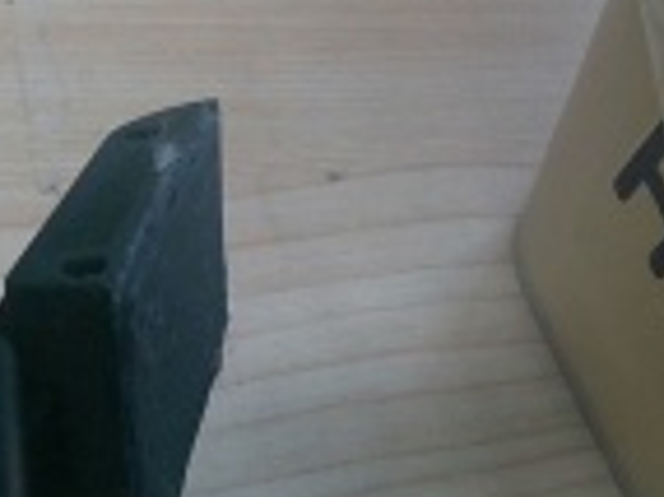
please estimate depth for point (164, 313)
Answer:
8.6 cm.
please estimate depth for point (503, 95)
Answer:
22.6 cm.
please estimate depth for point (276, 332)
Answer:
17.9 cm.
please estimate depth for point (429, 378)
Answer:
17.9 cm.
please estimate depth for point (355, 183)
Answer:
20.2 cm.
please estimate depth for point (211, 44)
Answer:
21.9 cm.
